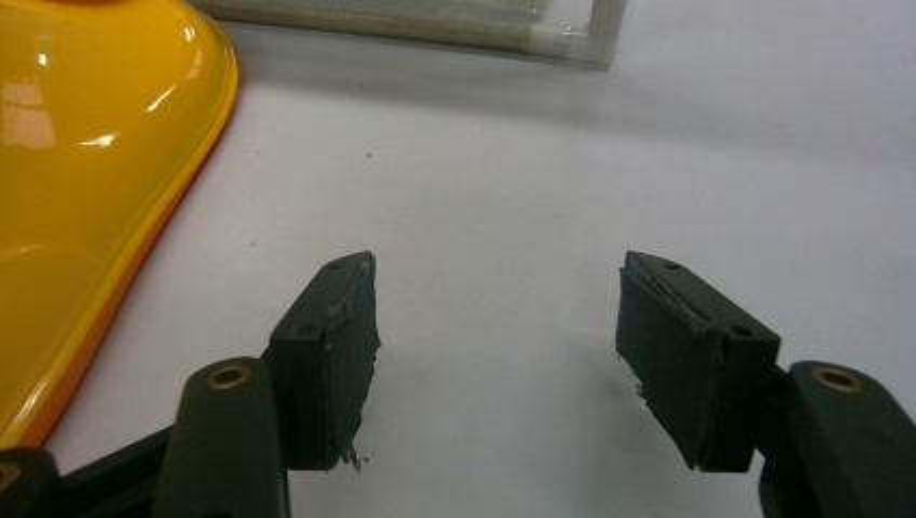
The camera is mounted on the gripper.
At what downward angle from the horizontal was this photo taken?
56 deg
